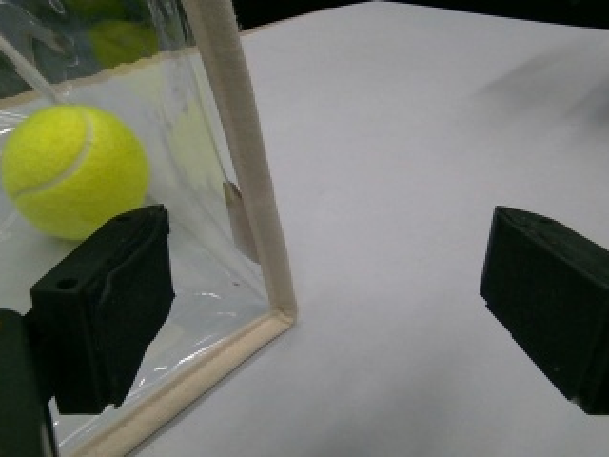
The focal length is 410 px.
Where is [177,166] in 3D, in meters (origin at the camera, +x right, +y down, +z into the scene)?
(-0.068, -0.033, 0.220)

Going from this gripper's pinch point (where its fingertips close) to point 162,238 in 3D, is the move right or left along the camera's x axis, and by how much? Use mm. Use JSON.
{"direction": "left", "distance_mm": 40}

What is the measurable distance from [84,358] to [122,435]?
91 mm

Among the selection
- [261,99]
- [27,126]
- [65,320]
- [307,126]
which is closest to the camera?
[65,320]

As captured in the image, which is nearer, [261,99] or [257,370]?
[257,370]

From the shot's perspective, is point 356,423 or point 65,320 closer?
point 65,320

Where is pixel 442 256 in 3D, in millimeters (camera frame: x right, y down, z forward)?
(68, 14, 204)

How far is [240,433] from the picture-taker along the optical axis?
14.0 cm

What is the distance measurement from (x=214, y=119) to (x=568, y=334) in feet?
0.36

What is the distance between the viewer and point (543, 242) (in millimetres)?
81

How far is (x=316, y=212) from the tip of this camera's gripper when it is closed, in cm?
12.3

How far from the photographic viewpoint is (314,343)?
167 millimetres

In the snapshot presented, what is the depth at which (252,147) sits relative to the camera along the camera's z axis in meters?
0.13

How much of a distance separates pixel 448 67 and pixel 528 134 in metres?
0.14

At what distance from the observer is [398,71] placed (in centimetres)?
40.8

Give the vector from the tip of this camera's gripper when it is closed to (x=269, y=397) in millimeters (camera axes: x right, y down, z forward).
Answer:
(-21, 59, 38)

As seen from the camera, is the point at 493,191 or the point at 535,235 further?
the point at 493,191

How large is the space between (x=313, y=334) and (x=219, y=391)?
0.141 ft

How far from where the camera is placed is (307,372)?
157 mm

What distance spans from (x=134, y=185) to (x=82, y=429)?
0.11 metres

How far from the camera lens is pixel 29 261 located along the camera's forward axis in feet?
0.68

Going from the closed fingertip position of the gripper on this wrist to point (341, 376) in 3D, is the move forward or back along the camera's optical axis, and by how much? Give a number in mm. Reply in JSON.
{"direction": "forward", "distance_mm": 44}

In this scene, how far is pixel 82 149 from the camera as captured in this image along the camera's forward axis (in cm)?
18.4

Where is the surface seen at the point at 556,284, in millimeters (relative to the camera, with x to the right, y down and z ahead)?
(47, 10, 77)

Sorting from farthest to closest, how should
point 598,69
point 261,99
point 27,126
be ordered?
point 598,69, point 261,99, point 27,126

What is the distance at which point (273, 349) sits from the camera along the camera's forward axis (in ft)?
0.54

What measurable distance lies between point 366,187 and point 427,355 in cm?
11.7
